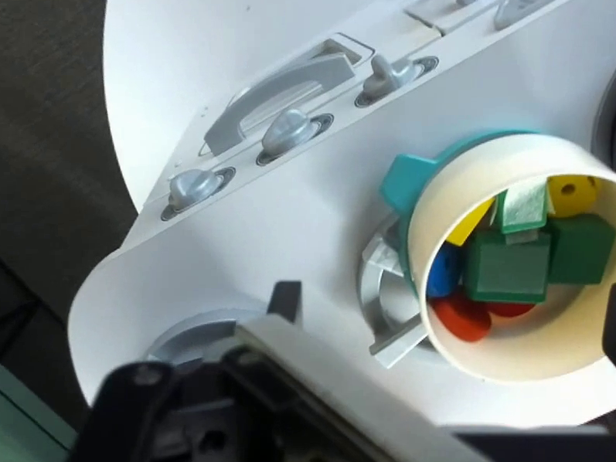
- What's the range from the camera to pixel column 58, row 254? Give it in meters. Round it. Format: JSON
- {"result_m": 1.68}
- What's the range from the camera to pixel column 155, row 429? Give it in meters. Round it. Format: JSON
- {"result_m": 0.09}
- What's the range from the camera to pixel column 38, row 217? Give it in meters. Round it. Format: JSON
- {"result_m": 1.63}
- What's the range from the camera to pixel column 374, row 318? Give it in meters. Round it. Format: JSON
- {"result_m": 0.37}
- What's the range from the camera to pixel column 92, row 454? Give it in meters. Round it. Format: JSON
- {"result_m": 0.09}
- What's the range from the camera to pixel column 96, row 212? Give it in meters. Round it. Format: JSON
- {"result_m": 1.62}
